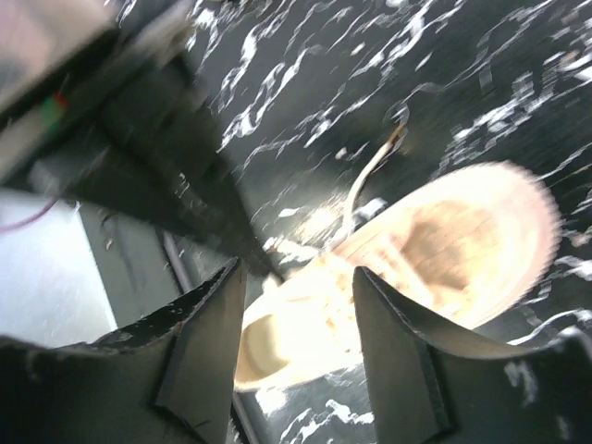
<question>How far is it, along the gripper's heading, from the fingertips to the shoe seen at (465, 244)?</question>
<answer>2.1 in</answer>
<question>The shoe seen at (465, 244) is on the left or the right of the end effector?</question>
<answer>Right</answer>
